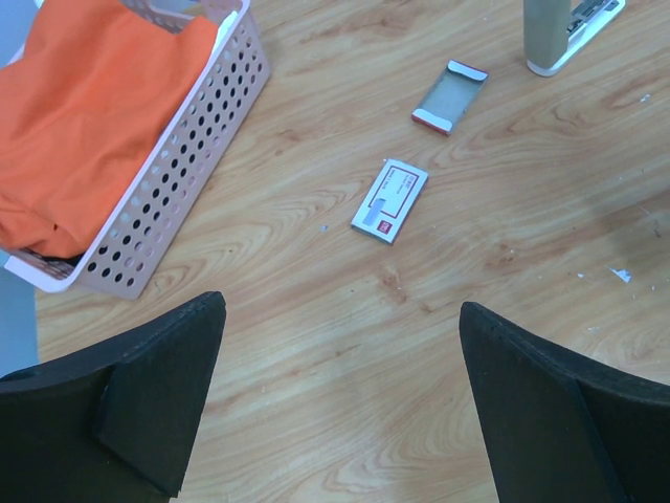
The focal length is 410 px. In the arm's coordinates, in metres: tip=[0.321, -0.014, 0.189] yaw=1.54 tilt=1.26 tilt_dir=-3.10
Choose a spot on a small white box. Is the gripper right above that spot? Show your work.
Small white box: pixel (380, 217)
Going straight down, the gripper lands at: (391, 365)
Offset right in the image ≈ -0.005 m
Offset up in the image ≈ 0.117 m
Image right, in the arm's axes = (cos(yaw), sin(yaw)) = (cos(1.54), sin(1.54)) = (0.031, 1.000)
Image up, in the arm's axes = (-sin(yaw), cos(yaw)) = (-1.000, 0.031)
Move = offset right * image right + offset up * image up = -0.005 * (0.031, 1.000) + 0.117 * (-1.000, 0.031) = (-0.117, -0.001) m
New position = tip + move = (0.321, -0.014) + (-0.117, -0.001) = (0.204, -0.015) m
Distance to move = sqrt((-0.117)^2 + (-0.001)^2) = 0.117 m
Lined up (within 0.02 m)? 0.117 >= 0.02, so no
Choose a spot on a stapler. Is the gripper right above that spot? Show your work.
Stapler: pixel (557, 31)
Going straight down, the gripper lands at: (391, 365)
Offset right in the image ≈ 0.137 m
Offset up in the image ≈ 0.234 m
Image right, in the arm's axes = (cos(yaw), sin(yaw)) = (cos(1.54), sin(1.54)) = (0.031, 1.000)
Image up, in the arm's axes = (-sin(yaw), cos(yaw)) = (-1.000, 0.031)
Move = offset right * image right + offset up * image up = 0.137 * (0.031, 1.000) + 0.234 * (-1.000, 0.031) = (-0.230, 0.144) m
New position = tip + move = (0.321, -0.014) + (-0.230, 0.144) = (0.091, 0.130) m
Distance to move = sqrt((-0.230)^2 + 0.144^2) = 0.271 m
Lined up (within 0.02 m)? 0.271 >= 0.02, so no
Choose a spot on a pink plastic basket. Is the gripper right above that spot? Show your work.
Pink plastic basket: pixel (121, 259)
Going straight down, the gripper lands at: (391, 365)
Offset right in the image ≈ -0.211 m
Offset up in the image ≈ 0.078 m
Image right, in the arm's axes = (cos(yaw), sin(yaw)) = (cos(1.54), sin(1.54)) = (0.031, 1.000)
Image up, in the arm's axes = (-sin(yaw), cos(yaw)) = (-1.000, 0.031)
Move = offset right * image right + offset up * image up = -0.211 * (0.031, 1.000) + 0.078 * (-1.000, 0.031) = (-0.085, -0.209) m
New position = tip + move = (0.321, -0.014) + (-0.085, -0.209) = (0.236, -0.223) m
Distance to move = sqrt((-0.085)^2 + (-0.209)^2) = 0.226 m
Lined up (within 0.02 m)? 0.226 >= 0.02, so no
